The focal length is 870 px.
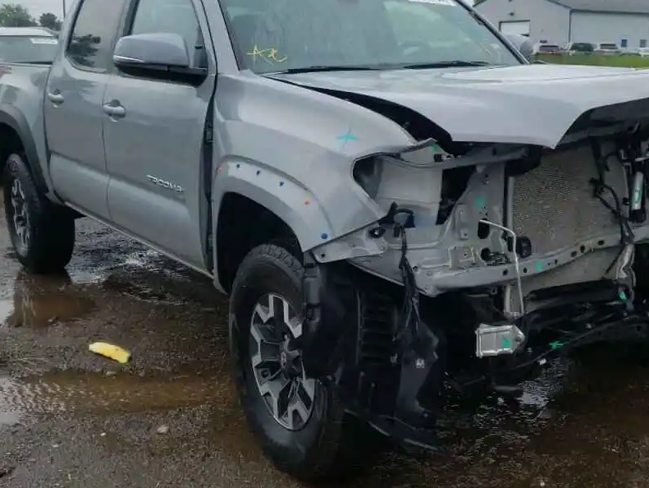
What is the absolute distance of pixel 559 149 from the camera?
3.31 metres

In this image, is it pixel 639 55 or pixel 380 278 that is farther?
pixel 639 55

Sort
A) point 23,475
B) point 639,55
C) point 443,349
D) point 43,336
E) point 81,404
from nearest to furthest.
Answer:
point 443,349, point 23,475, point 81,404, point 43,336, point 639,55

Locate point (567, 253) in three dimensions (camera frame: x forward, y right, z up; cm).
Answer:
(333, 94, -4)

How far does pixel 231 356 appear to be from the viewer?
382 cm

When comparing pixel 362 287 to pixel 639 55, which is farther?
pixel 639 55

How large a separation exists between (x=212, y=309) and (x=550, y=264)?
3011mm

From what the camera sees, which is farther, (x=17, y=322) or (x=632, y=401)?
(x=17, y=322)

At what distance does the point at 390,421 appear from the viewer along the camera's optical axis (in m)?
3.07

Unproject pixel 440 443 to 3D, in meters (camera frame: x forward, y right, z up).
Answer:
(3.79, 0.50, -0.86)

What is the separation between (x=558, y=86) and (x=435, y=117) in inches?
23.8

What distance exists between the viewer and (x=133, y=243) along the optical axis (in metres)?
7.81

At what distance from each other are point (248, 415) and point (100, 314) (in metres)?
2.30

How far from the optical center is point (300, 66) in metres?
4.07

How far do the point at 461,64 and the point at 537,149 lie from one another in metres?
1.62

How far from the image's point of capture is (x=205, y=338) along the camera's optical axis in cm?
525

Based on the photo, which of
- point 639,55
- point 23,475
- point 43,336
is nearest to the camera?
point 23,475

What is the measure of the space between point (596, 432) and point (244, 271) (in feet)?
5.75

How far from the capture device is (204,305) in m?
5.88

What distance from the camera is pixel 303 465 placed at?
11.2 ft

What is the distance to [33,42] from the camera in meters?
11.8

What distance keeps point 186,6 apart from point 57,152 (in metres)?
1.78

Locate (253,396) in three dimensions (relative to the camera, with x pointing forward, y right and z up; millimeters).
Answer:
(3758, -302, -647)
